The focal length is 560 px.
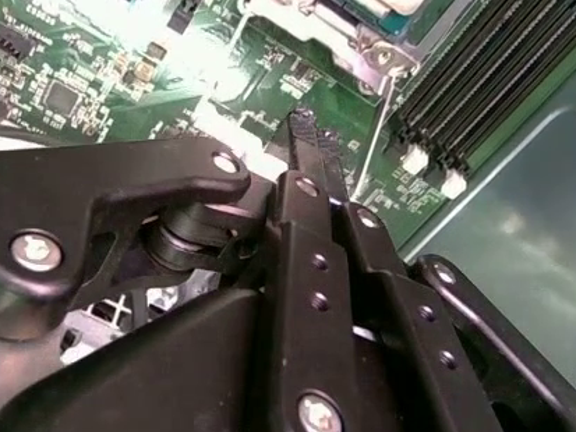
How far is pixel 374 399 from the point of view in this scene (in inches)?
3.22

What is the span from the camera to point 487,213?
0.23 m

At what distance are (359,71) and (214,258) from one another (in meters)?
0.11

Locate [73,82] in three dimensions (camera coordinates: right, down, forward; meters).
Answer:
(-0.086, -0.053, 0.215)

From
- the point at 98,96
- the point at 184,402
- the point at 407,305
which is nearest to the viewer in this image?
the point at 184,402

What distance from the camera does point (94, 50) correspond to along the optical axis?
0.21 meters

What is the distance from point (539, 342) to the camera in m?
0.18

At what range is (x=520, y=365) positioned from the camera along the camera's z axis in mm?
104

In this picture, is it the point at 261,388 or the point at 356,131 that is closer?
the point at 261,388

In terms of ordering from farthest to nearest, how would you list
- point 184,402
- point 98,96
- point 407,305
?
point 98,96 → point 407,305 → point 184,402

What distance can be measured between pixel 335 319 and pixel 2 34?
18.8cm

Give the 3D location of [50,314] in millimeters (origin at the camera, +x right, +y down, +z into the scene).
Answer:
(-30, 12, 68)

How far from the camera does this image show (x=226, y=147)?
0.12 metres

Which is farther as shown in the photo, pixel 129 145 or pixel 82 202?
pixel 129 145

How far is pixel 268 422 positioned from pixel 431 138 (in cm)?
18.2

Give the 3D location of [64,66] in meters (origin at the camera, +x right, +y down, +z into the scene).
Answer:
(-0.088, -0.059, 0.211)

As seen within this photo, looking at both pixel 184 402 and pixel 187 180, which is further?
pixel 187 180

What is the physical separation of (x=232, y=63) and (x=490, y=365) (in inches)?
5.87

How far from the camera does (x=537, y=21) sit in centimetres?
20.5

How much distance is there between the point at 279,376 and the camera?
0.217ft

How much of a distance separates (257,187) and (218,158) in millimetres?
13

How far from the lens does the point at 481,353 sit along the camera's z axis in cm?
10.9
